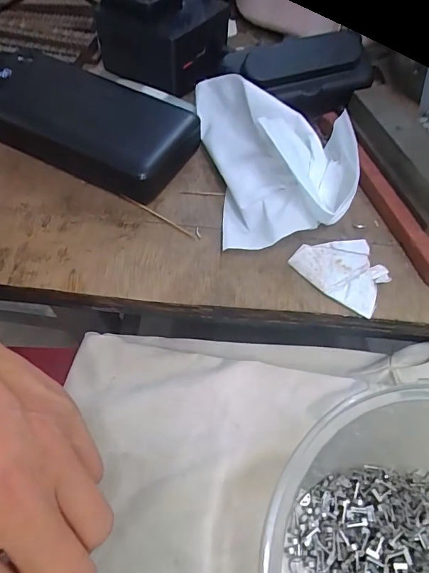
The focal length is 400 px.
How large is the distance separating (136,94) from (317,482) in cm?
26.8

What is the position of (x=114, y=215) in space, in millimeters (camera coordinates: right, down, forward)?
(-61, -44, 248)

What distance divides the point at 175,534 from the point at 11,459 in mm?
88

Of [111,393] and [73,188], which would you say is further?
[73,188]

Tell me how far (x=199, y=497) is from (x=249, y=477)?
25 mm

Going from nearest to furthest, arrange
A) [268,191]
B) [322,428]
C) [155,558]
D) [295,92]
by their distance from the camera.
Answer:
[322,428], [155,558], [268,191], [295,92]

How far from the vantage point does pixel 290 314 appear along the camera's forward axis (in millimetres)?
225

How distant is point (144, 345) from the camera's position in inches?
9.38

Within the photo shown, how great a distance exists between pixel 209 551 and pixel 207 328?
110mm

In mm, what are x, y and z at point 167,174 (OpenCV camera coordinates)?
(-32, -76, 273)

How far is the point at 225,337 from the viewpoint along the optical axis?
0.801ft

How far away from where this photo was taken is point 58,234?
0.788ft

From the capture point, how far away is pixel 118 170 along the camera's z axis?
241mm

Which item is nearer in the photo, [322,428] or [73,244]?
[322,428]

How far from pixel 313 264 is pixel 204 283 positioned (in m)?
0.063

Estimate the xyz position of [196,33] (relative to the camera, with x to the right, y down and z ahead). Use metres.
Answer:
(-0.012, -0.170, 0.270)

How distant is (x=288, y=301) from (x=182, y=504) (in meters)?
0.114

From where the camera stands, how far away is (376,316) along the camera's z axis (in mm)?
220

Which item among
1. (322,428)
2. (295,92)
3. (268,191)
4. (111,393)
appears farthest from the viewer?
(295,92)

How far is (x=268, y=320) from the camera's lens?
0.229 metres

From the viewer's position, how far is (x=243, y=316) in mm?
227

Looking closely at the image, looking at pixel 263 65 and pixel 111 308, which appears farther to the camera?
pixel 263 65

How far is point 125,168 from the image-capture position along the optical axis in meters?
0.238
